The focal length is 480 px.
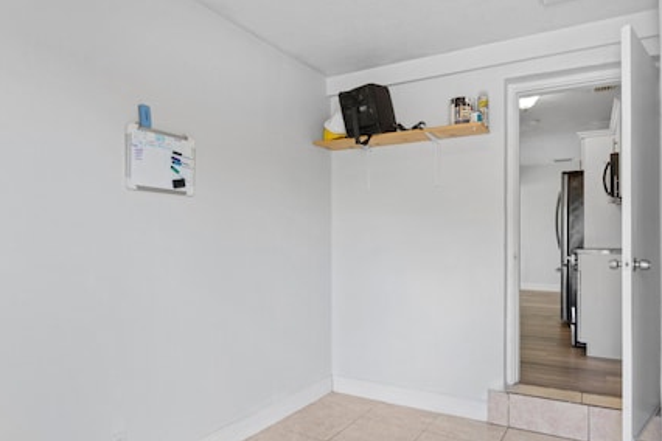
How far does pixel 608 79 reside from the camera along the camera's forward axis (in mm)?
2865

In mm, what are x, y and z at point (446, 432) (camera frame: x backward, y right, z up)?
(-2872, 685, -1261)

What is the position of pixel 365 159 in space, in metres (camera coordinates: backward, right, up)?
(-3.54, 0.26, 0.46)

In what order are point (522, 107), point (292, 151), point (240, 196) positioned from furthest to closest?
1. point (522, 107)
2. point (292, 151)
3. point (240, 196)

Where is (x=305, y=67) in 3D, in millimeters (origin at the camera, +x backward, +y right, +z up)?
(-3379, -185, 1090)

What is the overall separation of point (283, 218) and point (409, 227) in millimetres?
900

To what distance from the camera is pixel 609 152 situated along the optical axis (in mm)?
4024

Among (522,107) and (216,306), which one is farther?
(522,107)

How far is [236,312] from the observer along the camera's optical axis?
8.84 feet

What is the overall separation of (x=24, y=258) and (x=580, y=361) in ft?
12.1

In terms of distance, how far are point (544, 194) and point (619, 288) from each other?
5.19m

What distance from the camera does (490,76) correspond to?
10.2 feet

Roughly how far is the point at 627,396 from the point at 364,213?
199 cm

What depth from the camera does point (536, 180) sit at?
8723mm

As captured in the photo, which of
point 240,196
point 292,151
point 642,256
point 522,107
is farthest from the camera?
point 522,107

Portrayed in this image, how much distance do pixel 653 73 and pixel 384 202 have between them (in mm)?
1727

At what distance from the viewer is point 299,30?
9.26 ft

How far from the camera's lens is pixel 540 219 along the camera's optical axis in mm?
8733

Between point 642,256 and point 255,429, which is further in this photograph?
point 255,429

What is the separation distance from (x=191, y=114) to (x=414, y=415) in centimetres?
232

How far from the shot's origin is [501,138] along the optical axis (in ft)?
10.1

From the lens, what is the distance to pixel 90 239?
193 cm

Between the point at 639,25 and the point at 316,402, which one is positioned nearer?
the point at 639,25
